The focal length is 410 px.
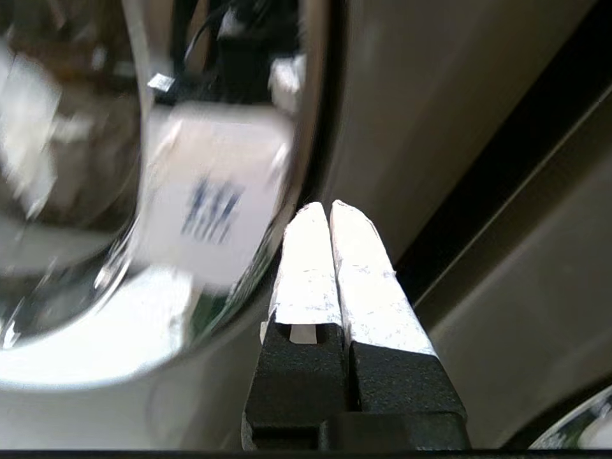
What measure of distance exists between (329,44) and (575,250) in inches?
4.93

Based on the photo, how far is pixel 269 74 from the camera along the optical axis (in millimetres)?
165

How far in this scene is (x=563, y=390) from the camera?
0.198 metres

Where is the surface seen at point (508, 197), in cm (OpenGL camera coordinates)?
(9.0, 1.4, -18.6)

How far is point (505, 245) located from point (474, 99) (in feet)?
0.216

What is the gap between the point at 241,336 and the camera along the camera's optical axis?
25.1 cm

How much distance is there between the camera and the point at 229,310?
23.6cm

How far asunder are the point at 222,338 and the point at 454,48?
198mm

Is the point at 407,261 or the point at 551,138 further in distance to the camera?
the point at 407,261

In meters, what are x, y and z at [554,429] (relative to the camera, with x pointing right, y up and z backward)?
(0.125, -0.100, -0.209)

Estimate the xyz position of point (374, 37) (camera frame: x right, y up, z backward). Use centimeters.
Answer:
(2.5, 6.9, -15.0)

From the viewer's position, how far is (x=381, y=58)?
15.5 cm

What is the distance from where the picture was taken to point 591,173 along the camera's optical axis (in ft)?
0.506

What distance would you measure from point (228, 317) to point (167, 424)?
0.505ft

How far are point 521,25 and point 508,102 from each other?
32 mm

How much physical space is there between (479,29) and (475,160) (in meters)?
0.061

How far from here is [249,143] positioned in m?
0.183

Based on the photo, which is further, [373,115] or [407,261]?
[407,261]

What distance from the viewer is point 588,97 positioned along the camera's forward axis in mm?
156

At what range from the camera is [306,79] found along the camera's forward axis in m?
0.163
